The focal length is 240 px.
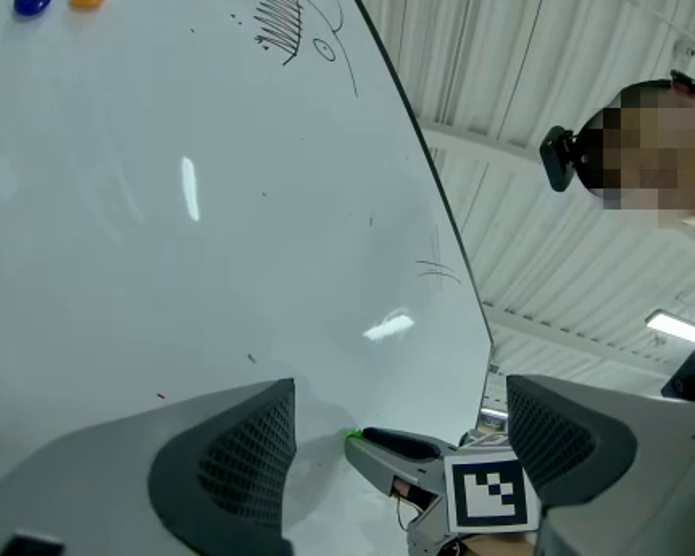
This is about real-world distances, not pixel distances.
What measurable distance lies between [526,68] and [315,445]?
174.3cm

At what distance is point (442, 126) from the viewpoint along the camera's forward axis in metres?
1.308

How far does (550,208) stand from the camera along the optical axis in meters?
1.299

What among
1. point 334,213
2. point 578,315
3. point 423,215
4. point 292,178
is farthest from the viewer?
point 578,315

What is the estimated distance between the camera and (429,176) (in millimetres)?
449

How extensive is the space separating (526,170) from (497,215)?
1.680ft

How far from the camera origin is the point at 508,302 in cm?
220.6

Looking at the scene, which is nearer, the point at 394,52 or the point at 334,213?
the point at 334,213

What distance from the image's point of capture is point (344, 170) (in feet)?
0.902

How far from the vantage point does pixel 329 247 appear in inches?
10.19

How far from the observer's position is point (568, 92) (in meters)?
0.763

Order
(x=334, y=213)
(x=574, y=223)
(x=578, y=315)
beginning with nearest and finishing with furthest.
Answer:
(x=334, y=213) → (x=574, y=223) → (x=578, y=315)

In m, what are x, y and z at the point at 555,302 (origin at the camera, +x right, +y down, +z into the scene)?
(2.038, 0.281, 1.855)

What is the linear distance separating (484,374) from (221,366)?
0.850 metres

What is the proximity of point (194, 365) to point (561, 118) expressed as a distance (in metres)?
1.795

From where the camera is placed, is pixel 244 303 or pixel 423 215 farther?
pixel 423 215

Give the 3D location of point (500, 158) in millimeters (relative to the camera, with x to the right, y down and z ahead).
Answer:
(891, -727, 1161)

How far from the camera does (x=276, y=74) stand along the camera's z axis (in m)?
0.202

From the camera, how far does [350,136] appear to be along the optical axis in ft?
0.928

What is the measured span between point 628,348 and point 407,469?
3.645 m

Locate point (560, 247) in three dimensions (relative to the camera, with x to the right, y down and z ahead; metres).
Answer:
(1.674, -0.230, 1.451)

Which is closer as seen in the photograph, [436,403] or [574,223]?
[436,403]

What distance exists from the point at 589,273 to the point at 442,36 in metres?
2.148
